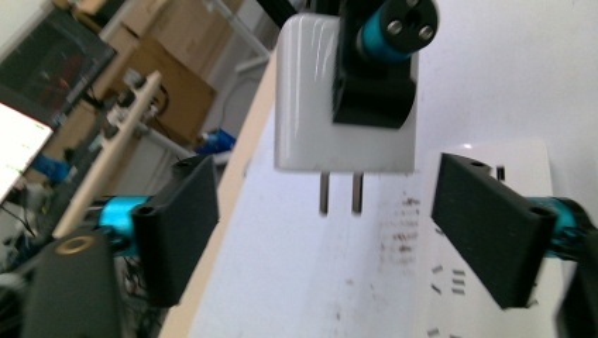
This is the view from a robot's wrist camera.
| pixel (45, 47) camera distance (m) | 1.3 |
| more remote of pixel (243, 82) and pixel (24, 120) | pixel (243, 82) |
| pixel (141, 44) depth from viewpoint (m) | 2.0 |
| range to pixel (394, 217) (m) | 0.3 |
